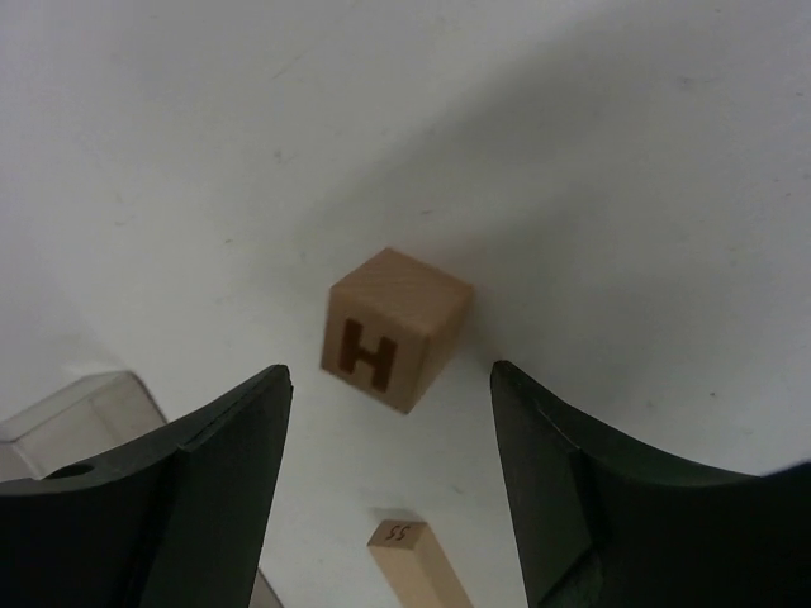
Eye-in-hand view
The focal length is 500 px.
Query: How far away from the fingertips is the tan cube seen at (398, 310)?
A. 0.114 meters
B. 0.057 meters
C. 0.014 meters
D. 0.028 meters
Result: D
